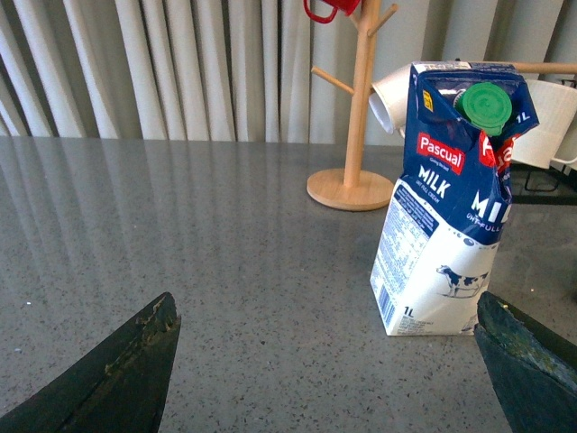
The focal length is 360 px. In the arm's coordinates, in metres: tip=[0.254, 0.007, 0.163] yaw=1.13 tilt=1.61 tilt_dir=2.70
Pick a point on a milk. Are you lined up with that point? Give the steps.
Milk: pixel (450, 203)
Spot straight below the gripper: below the image
Offset right in the image ≈ 0.097 m
Offset up in the image ≈ 0.131 m
Image right, in the arm's axes = (cos(yaw), sin(yaw)) = (cos(1.13), sin(1.13)) = (0.427, 0.904)
Image up, in the arm's axes = (-sin(yaw), cos(yaw)) = (-0.904, 0.427)
Move = offset right × image right + offset up × image up = 0.097 × (0.427, 0.904) + 0.131 × (-0.904, 0.427) = (-0.077, 0.144) m
New position = tip + move = (0.254, 0.007) + (-0.077, 0.144) = (0.177, 0.151) m
Length of the move = √((-0.077)² + 0.144²) = 0.163 m
Lined up (within 0.02 m)? 0.163 ≥ 0.02, so no
